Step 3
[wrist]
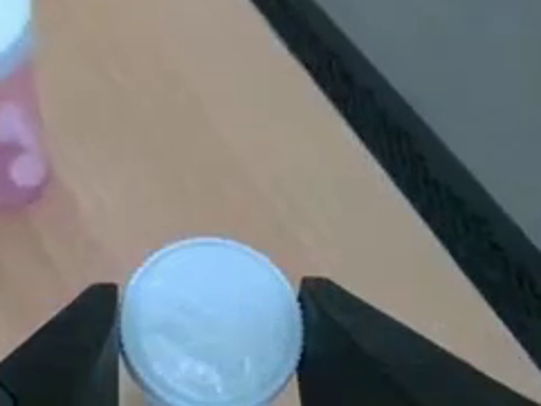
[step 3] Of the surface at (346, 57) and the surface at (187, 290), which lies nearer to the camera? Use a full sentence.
Comparing the surface at (346, 57) with the surface at (187, 290), the nearer to the camera is the surface at (187, 290).
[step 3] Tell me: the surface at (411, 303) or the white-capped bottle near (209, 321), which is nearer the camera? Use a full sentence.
Of the surface at (411, 303) and the white-capped bottle near (209, 321), the camera is closer to the white-capped bottle near (209, 321).
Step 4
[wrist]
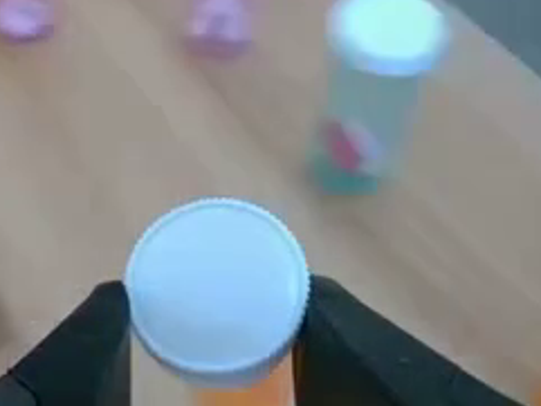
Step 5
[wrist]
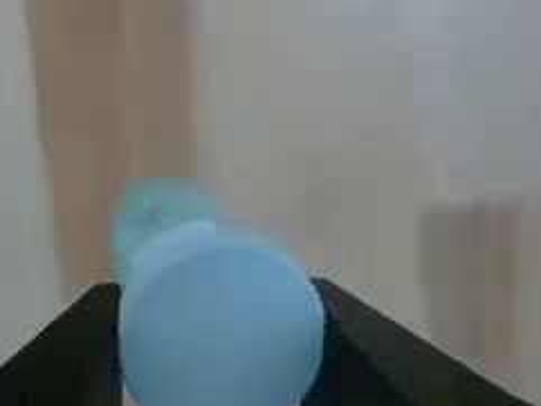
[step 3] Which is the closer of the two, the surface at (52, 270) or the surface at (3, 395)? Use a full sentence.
The surface at (52, 270) and the surface at (3, 395) differ in depth, and the closer of them is the surface at (3, 395).
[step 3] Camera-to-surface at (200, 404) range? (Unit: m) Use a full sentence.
The camera sees the surface at (200, 404) at a depth of 0.097 meters.
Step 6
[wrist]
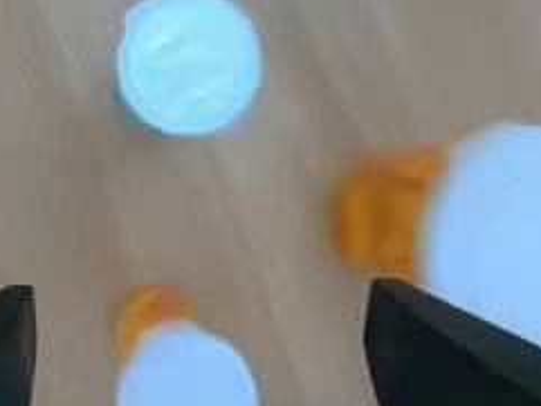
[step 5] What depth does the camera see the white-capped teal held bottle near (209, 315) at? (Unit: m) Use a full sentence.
The camera's distance to the white-capped teal held bottle near (209, 315) comes out to 0.084 meters.
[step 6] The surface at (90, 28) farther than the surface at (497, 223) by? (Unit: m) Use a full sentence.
From the camera, the surface at (90, 28) is more distant than the surface at (497, 223) by 0.039 meters.
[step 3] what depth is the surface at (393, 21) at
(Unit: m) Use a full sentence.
From where the picture was taken, the surface at (393, 21) is about 1.510 meters away.
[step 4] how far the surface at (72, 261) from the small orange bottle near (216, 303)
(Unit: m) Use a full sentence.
Measured in 3D, the distance from the surface at (72, 261) to the small orange bottle near (216, 303) is 0.121 meters.
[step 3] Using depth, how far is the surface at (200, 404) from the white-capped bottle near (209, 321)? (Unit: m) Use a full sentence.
The distance from the surface at (200, 404) to the white-capped bottle near (209, 321) is 0.011 meters.
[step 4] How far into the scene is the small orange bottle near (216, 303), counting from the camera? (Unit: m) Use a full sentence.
The camera depth at the small orange bottle near (216, 303) is 0.100 meters.
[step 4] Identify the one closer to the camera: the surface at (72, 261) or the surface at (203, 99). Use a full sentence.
In the depth comparison of the surface at (72, 261) and the surface at (203, 99), the closer one is the surface at (72, 261).
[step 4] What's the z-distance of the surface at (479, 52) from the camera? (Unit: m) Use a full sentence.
Looking through the camera, the surface at (479, 52) is about 0.275 meters away.
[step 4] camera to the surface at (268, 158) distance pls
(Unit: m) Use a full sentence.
The surface at (268, 158) lies at roughly 0.239 meters from the camera.
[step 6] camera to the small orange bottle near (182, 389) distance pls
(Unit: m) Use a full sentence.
Measured from the camera, the small orange bottle near (182, 389) is 0.133 meters away.
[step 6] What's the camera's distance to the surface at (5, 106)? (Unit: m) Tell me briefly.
The surface at (5, 106) sits 0.176 meters from the camera.
